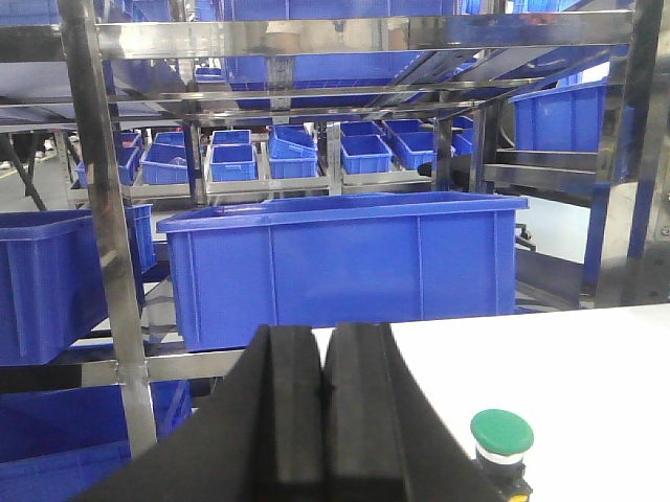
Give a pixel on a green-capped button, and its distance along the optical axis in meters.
(501, 440), 0.305 m
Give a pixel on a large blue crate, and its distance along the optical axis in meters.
(340, 263), 0.653 m
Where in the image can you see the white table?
(565, 378)
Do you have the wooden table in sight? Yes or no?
no
